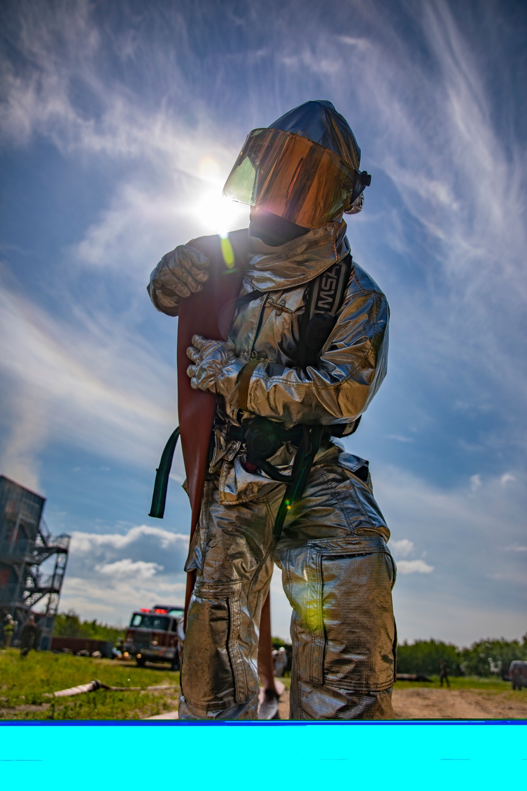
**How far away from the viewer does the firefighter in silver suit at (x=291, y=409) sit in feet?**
approx. 4.1 feet

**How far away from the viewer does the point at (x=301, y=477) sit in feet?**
approx. 4.2 feet

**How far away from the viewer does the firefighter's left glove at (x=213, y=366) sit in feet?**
approx. 4.4 feet

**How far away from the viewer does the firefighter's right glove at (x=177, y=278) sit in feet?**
approx. 4.8 feet

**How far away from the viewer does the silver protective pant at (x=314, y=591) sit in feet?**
approx. 4.0 feet

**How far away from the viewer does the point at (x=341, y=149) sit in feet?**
approx. 4.7 feet

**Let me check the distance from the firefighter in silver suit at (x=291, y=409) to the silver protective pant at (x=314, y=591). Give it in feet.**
approx. 1.3 feet

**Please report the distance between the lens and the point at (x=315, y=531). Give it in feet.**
approx. 4.2 feet

